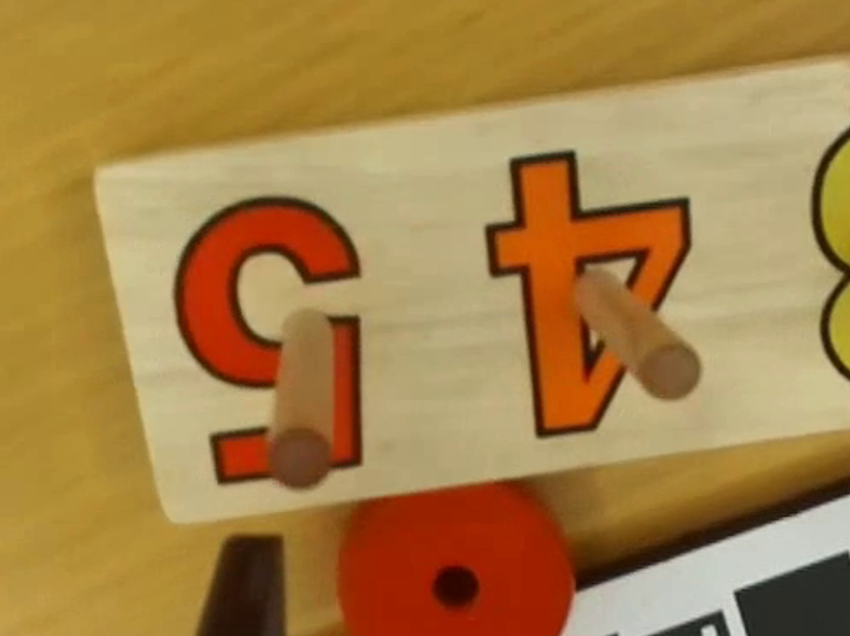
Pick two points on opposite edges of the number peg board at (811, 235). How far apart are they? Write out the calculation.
True size ≈ 5.4 cm
Edges: (787, 65), (840, 430)
Apparent size = sqrt((840 - 787)^2 + (430 - 65)^2) = 369 px
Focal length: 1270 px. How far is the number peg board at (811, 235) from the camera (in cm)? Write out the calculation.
Distance from the camera = focal length * true size / apparent size = 1270 * 5.4 / 369 = 18.6 cm
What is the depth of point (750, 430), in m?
0.186
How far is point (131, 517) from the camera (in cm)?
20.0
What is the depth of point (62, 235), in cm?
18.3
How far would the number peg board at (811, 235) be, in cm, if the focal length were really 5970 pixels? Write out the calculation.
Distance from the camera = focal length * true size / apparent size = 5970 * 5.4 / 369 = 87.4 cm
